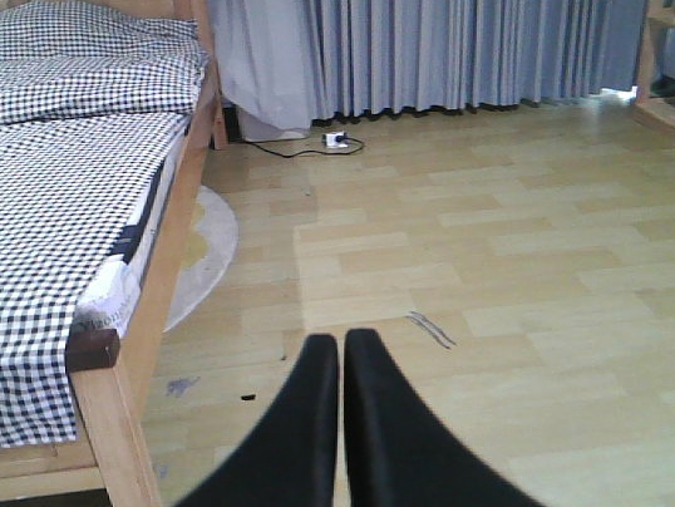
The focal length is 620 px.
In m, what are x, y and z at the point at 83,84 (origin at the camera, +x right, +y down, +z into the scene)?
(-0.746, -0.497, 1.820)

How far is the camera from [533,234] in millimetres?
2064

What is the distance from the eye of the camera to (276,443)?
0.267ft

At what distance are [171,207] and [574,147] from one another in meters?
1.89

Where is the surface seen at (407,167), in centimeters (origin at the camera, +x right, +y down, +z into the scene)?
(29.4, -36.2, 260.6)

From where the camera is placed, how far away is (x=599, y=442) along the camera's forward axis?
1.31 meters

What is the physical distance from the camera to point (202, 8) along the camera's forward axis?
2.59 m

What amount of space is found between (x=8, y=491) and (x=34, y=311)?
12.82 inches

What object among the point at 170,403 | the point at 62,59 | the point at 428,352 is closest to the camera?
the point at 170,403

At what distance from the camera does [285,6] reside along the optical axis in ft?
8.89

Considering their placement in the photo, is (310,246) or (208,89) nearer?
(310,246)

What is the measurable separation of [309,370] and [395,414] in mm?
19

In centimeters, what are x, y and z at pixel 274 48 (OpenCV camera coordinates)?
(-28.5, -92.6, 277.2)

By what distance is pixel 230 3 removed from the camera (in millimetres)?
2697

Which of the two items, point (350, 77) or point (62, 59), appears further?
point (350, 77)

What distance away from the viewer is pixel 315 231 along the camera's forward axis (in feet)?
7.08

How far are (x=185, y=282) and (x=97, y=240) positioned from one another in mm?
745

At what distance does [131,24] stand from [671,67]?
2.56 metres

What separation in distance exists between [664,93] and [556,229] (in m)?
1.49

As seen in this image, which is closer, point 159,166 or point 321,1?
point 159,166

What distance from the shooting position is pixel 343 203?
7.642 feet

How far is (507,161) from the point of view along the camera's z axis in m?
2.61

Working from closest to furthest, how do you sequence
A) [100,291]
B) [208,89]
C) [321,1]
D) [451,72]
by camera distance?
[100,291] < [208,89] < [321,1] < [451,72]
